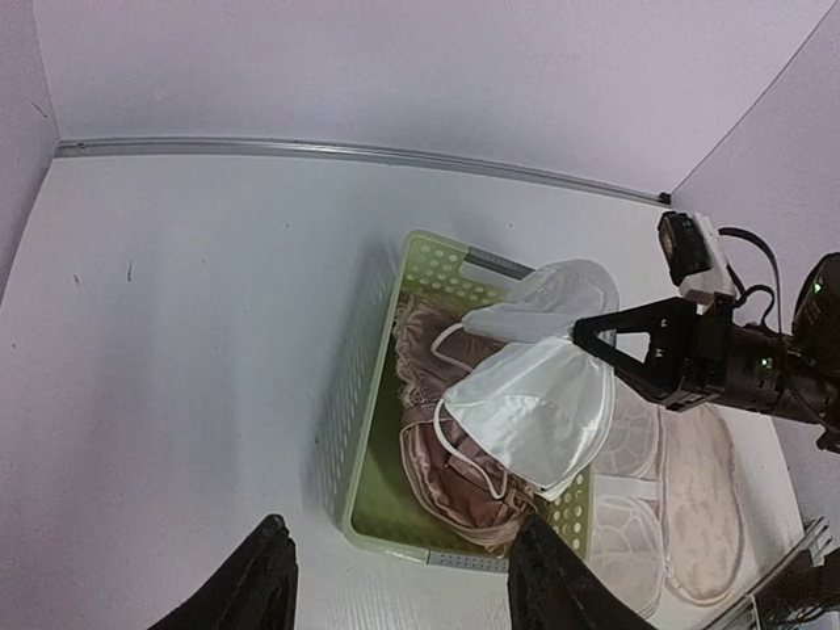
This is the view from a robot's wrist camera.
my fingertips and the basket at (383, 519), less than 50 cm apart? Yep.
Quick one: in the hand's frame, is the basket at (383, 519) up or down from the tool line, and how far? 22.9 cm down.
